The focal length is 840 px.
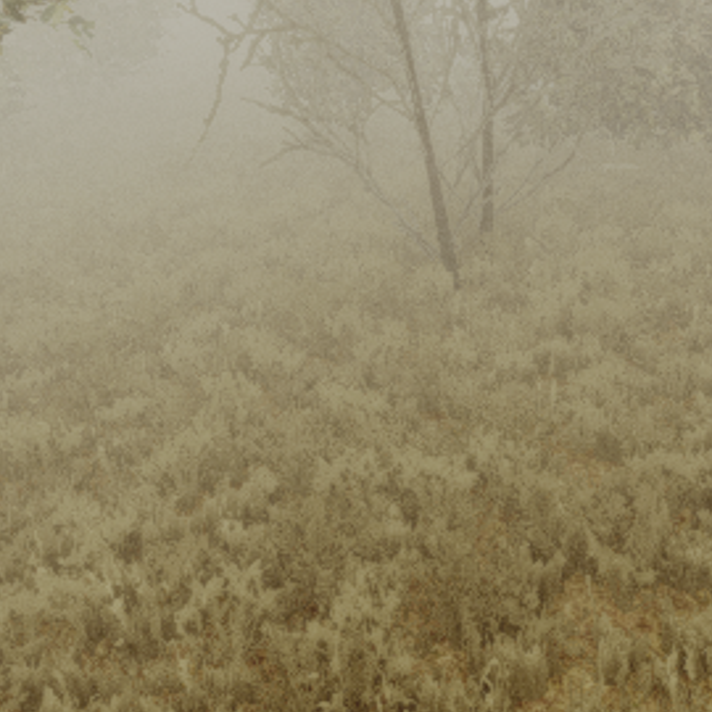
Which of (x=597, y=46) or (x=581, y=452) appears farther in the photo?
(x=597, y=46)

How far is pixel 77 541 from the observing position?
5.80 metres

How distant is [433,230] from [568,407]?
559cm

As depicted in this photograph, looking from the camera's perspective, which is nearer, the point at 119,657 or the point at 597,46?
the point at 119,657

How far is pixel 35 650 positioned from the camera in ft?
16.7

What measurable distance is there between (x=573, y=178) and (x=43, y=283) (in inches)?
315

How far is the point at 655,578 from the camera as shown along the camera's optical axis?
505cm

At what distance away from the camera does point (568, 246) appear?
32.7 feet

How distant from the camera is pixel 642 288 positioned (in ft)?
28.1

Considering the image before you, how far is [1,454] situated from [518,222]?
671 cm

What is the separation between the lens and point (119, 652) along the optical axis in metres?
5.24

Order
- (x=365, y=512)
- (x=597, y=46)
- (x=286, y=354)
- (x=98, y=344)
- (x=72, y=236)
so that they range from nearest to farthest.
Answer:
(x=365, y=512)
(x=286, y=354)
(x=98, y=344)
(x=597, y=46)
(x=72, y=236)

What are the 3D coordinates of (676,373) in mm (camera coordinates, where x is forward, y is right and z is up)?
(7267, 2688, -86)

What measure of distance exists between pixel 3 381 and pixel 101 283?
2161 mm

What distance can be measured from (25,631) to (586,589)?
329cm

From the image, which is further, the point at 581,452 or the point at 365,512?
the point at 581,452

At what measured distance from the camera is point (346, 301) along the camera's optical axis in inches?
334

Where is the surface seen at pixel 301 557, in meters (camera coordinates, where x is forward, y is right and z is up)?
(5.48, -0.34, -1.18)

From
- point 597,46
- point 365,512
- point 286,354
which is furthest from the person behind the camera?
point 597,46

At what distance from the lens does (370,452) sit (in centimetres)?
606

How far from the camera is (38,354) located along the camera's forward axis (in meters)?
8.47

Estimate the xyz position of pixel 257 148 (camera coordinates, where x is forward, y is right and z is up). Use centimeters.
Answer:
(1616, -196, 414)
